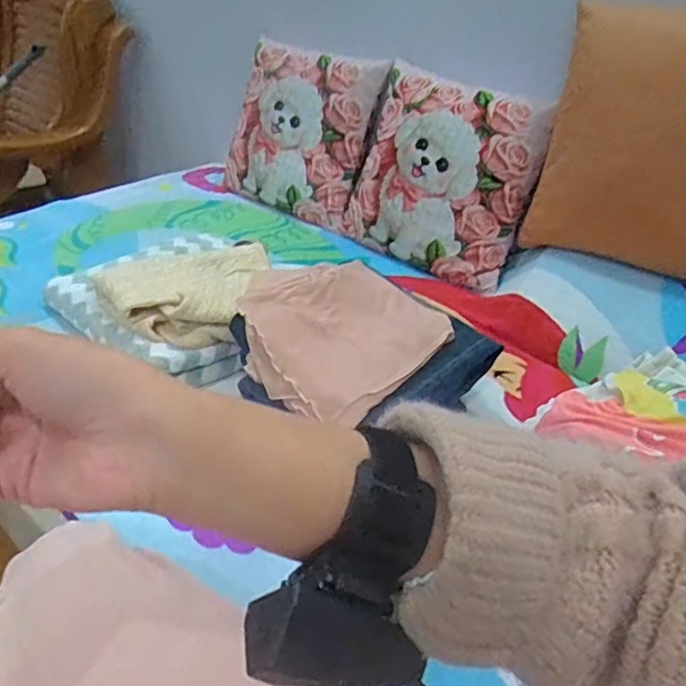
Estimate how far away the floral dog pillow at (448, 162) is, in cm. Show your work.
Opposite edges: (491, 90), (435, 276)
True size: about 36.8 cm
Apparent size = sqrt((491 - 435)^2 + (276 - 90)^2) = 194 px
Focal length: about 610 px
Depth = focal length * true size / apparent size = 610 * 36.8 / 194 = 115.7 cm
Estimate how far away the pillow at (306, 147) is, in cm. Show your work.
Opposite edges: (327, 53), (280, 210)
True size: about 36.9 cm
Apparent size = sqrt((327 - 280)^2 + (210 - 53)^2) = 164 px
Depth = focal length * true size / apparent size = 610 * 36.9 / 164 = 137.2 cm
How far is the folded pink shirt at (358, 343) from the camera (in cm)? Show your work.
Opposite edges: (243, 331), (453, 331)
True size: about 27.4 cm
Apparent size = 453 - 243 = 210 px
Depth = focal length * true size / apparent size = 610 * 27.4 / 210 = 79.6 cm
